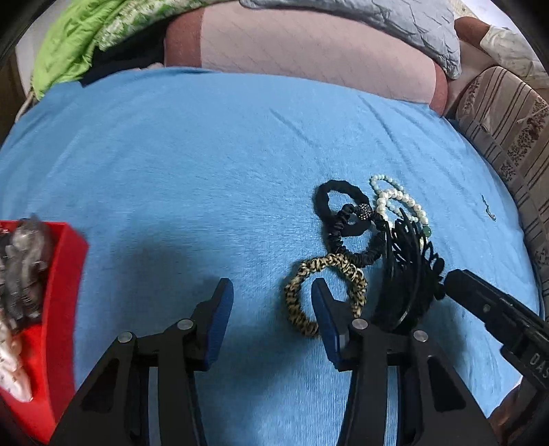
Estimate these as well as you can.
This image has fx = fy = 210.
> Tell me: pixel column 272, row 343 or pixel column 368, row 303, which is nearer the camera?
pixel column 272, row 343
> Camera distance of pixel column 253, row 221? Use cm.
16.1 cm
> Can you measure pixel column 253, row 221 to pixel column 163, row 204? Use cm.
7.7 cm
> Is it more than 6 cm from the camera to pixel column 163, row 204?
yes
